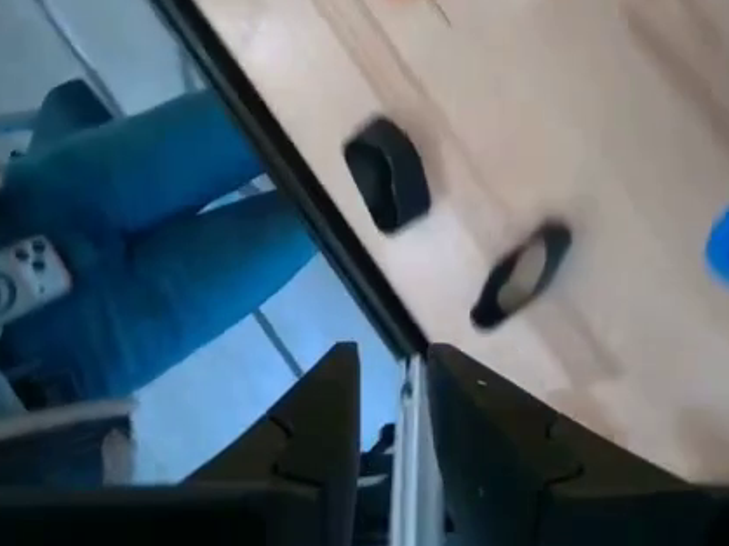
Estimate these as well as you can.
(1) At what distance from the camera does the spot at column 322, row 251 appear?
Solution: 32.9 centimetres
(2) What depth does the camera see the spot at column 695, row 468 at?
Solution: 24.0 centimetres
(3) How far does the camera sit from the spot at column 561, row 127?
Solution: 21.0 centimetres
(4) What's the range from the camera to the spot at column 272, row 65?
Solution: 29.2 centimetres
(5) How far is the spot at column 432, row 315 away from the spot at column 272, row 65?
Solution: 15.5 centimetres
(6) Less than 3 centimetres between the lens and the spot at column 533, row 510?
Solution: no
